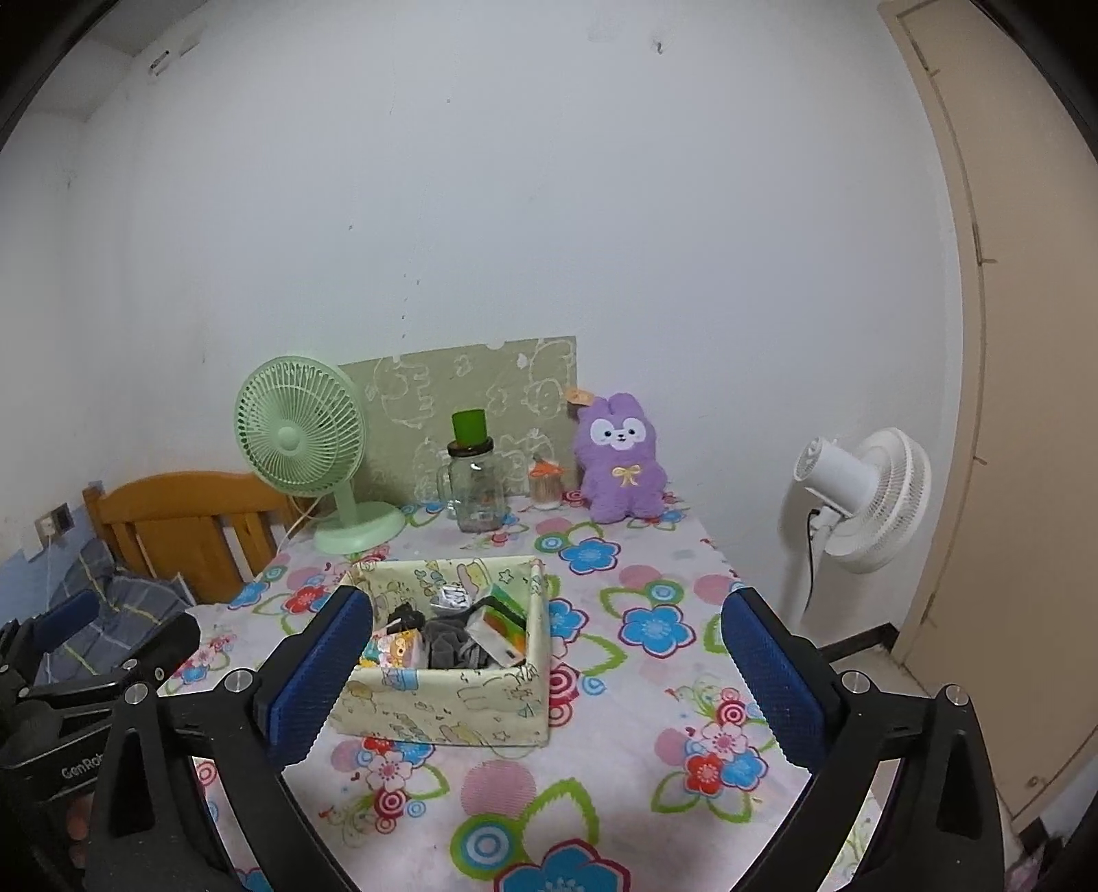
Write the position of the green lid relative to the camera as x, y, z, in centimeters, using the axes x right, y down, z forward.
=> (-11.4, -6.3, 62.8)
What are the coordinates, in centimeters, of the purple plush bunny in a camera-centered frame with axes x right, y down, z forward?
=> (11.8, -2.3, 65.9)
